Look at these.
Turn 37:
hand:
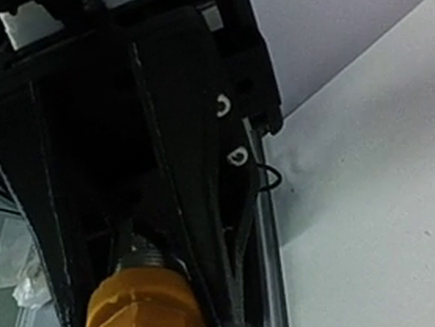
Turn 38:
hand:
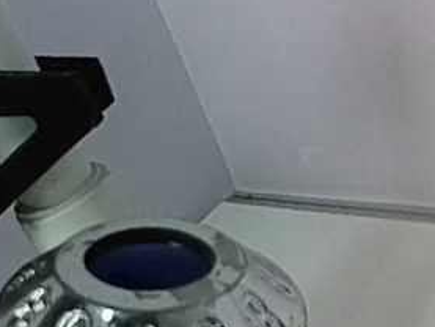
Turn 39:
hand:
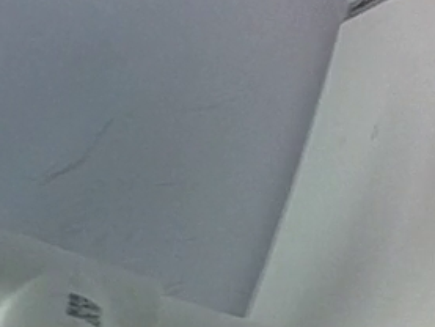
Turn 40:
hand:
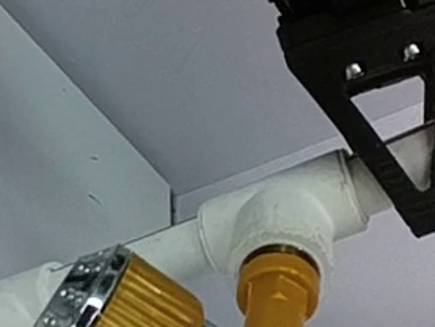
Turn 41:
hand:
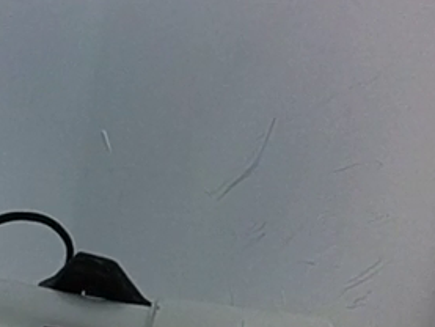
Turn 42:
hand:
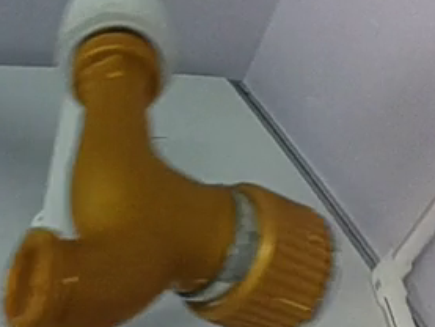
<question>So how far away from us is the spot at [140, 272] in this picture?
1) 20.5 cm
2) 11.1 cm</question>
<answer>2</answer>
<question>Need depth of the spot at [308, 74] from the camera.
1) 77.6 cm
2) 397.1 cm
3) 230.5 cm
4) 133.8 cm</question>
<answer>1</answer>
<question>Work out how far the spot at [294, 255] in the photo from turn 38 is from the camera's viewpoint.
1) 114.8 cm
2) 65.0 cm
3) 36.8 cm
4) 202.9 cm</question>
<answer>2</answer>
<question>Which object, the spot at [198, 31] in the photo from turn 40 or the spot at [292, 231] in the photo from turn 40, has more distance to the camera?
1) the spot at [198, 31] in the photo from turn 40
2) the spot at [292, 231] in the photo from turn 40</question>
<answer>1</answer>
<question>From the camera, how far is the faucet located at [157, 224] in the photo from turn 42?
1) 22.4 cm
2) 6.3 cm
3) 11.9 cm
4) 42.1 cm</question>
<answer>3</answer>
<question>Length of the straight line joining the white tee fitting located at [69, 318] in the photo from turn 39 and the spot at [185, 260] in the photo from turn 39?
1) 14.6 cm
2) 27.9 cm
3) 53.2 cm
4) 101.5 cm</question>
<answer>3</answer>
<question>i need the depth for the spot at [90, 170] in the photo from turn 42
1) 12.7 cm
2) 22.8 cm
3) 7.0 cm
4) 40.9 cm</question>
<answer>1</answer>
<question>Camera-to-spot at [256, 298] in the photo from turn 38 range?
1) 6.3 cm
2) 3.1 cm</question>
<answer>1</answer>
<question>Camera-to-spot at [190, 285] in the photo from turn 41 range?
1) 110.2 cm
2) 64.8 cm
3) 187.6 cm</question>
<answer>2</answer>
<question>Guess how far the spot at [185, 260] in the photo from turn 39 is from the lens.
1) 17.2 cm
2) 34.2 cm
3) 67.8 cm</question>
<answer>3</answer>
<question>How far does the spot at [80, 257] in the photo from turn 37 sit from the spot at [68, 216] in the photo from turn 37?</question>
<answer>1.0 cm.</answer>
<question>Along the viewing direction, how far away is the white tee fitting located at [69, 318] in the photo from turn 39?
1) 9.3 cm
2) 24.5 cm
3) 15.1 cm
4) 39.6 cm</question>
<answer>3</answer>
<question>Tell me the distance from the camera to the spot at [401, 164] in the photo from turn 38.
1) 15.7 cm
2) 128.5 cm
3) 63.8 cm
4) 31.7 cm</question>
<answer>3</answer>
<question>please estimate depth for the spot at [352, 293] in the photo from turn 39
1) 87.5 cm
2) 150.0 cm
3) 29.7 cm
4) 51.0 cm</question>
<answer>4</answer>
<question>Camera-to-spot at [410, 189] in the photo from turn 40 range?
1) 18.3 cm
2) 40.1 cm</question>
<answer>1</answer>
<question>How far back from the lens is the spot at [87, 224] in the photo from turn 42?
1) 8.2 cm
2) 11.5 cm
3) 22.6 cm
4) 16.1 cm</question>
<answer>2</answer>
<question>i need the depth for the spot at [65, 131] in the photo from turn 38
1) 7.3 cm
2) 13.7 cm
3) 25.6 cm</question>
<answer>2</answer>
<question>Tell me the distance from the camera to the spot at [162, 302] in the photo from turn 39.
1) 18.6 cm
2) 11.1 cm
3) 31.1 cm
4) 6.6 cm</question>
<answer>1</answer>
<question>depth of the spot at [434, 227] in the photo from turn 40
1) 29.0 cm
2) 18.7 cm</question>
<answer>2</answer>
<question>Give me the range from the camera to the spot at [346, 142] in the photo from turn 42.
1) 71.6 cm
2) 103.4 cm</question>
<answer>1</answer>
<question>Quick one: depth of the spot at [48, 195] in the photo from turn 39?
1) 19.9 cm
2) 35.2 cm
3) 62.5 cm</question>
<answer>3</answer>
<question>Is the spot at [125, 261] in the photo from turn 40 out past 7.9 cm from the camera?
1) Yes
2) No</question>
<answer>1</answer>
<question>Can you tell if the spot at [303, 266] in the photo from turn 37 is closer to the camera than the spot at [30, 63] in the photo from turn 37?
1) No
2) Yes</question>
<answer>1</answer>
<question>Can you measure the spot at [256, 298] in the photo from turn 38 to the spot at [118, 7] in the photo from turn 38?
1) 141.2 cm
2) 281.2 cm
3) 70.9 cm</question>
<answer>3</answer>
